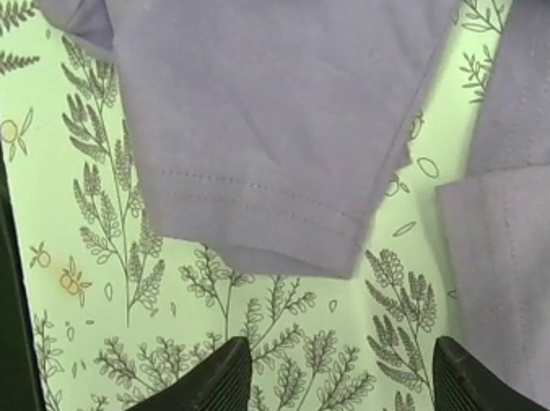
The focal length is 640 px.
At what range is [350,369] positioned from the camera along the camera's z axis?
0.214m

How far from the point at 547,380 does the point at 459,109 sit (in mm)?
93

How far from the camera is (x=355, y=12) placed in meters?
0.221

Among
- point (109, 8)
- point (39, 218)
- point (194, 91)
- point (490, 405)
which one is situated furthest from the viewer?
point (39, 218)

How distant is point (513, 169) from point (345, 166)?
0.181 ft

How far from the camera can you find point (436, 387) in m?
0.136

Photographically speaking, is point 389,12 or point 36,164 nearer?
point 389,12

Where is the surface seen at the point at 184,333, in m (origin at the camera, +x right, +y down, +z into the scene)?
(-0.033, 0.047, 0.235)

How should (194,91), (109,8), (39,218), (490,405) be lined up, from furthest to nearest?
(39,218)
(109,8)
(194,91)
(490,405)

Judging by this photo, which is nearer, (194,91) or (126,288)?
(194,91)

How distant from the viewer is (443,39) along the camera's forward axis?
21.0cm

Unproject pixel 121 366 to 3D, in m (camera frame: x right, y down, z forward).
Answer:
(-0.058, 0.061, 0.243)

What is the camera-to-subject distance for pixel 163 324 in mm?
238

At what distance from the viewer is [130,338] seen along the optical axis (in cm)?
24.2

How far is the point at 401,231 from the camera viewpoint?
21.1 cm

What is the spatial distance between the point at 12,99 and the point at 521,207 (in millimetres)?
196

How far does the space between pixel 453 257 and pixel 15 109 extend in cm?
17.7

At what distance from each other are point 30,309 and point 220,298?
0.264 feet

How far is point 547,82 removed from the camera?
0.651ft

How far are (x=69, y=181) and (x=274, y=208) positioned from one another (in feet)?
0.306

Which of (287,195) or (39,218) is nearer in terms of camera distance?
(287,195)

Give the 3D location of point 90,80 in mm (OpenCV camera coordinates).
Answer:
(-68, -46, 254)

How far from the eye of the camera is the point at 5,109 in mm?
265
